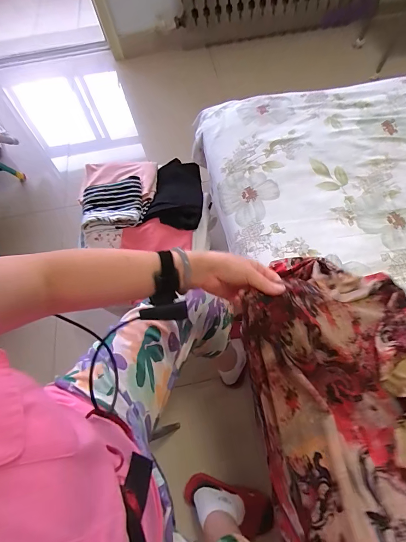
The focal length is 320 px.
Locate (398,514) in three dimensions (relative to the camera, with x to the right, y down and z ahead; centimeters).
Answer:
(24.1, 29.7, 39.8)

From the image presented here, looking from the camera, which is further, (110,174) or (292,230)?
(110,174)

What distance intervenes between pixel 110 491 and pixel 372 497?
31.2 centimetres

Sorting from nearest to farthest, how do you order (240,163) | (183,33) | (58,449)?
1. (58,449)
2. (240,163)
3. (183,33)

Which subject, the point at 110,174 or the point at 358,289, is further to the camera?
the point at 110,174

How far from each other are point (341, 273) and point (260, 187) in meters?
0.258

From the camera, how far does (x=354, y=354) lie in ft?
1.600

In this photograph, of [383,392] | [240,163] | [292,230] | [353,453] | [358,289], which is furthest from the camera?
[240,163]

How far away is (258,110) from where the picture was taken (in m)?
0.808

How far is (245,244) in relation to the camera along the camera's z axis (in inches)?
26.41

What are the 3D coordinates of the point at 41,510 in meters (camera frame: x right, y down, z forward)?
(-0.108, 0.159, 0.232)

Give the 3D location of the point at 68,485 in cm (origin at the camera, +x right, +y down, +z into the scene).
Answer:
(-10.0, 15.9, 25.6)

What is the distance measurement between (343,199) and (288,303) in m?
0.355

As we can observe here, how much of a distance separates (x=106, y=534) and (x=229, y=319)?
52.6 centimetres

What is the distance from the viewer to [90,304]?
433mm

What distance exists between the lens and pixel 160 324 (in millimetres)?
589

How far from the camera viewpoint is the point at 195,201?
0.866m

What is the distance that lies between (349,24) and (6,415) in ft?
7.337

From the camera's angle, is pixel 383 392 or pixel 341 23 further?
pixel 341 23

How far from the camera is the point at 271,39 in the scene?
164.2 cm

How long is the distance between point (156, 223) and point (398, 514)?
737 mm

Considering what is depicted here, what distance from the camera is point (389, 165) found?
0.706 m

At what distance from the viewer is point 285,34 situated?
165.0 cm
